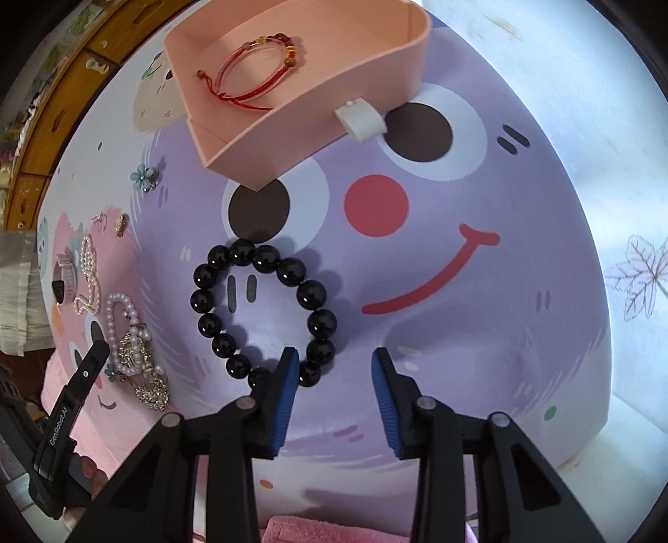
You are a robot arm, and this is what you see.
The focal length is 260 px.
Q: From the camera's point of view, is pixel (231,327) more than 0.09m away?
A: yes
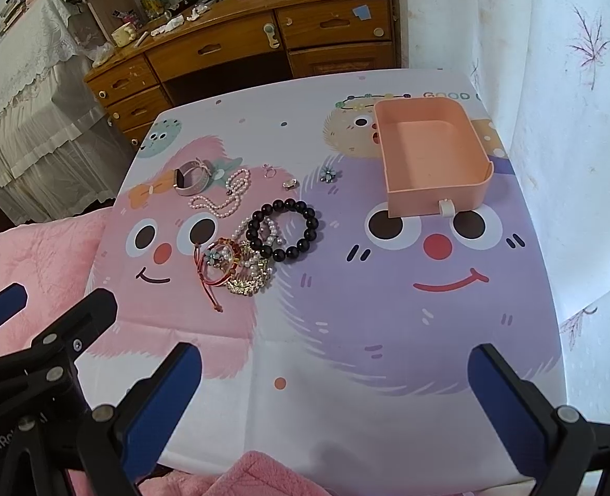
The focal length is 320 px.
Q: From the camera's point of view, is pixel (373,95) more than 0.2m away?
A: yes
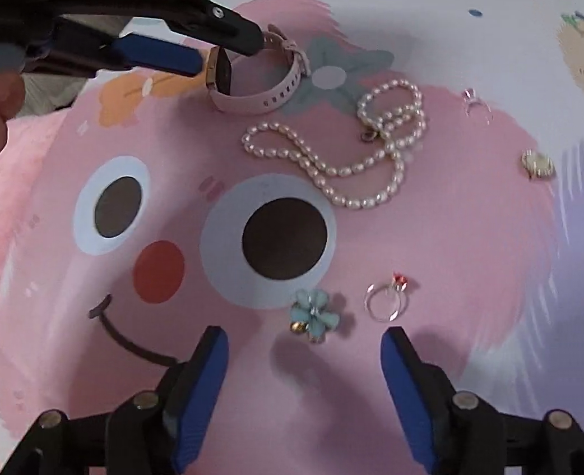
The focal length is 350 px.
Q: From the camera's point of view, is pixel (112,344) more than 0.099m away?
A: yes
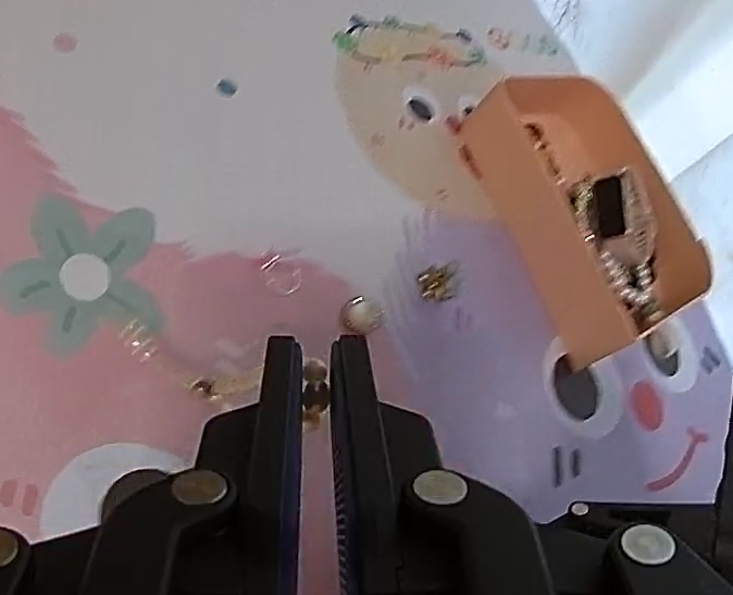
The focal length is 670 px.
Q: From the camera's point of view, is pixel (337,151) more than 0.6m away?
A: no
